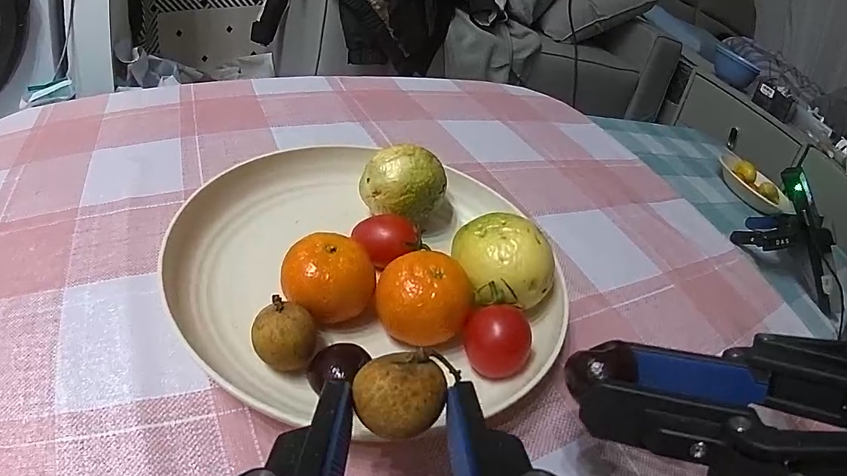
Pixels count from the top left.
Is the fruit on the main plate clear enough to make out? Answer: Yes, the fruit is well lit and reasonably sharp.
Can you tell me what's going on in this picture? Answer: Robot grippers are working around a plate of assorted fruit on a cloth-covered table, with one holding a round brown fruit and another holding a dark one.
Depth check: which is nearer the camera, the teal checked cloth seen at (674,148) or the brown longan seen at (397,397)? Answer: the brown longan
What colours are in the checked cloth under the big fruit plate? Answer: Pink and white
